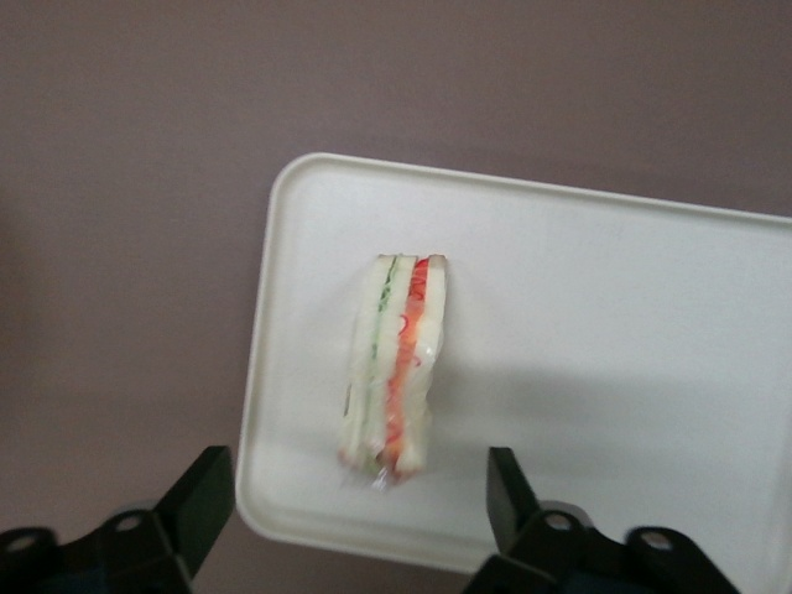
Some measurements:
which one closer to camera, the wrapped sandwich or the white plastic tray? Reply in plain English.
The wrapped sandwich is the nearer one.

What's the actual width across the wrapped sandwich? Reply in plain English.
I'd say 4.7 centimeters.

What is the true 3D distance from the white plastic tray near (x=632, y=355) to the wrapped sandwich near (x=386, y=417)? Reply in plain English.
Around 18.1 centimeters.

